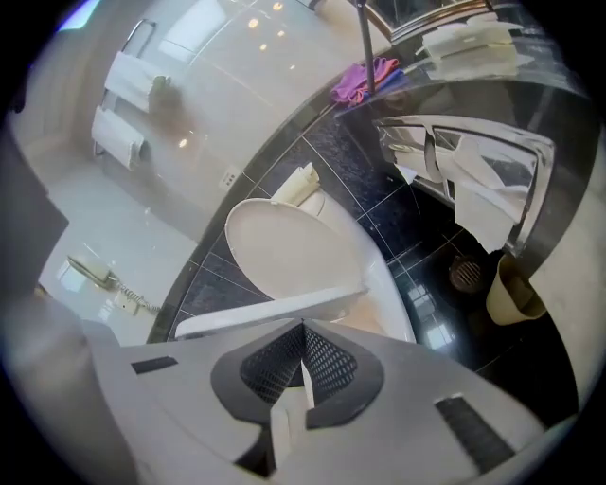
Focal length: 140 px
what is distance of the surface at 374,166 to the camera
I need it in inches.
about 18.0 inches
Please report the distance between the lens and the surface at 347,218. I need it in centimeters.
about 47.5 centimeters
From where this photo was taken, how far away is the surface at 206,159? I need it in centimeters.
about 40.6 centimeters
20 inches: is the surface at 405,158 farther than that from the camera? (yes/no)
no
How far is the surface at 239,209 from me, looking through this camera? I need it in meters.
about 0.360 meters
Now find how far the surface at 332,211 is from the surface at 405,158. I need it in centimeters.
about 24.5 centimeters
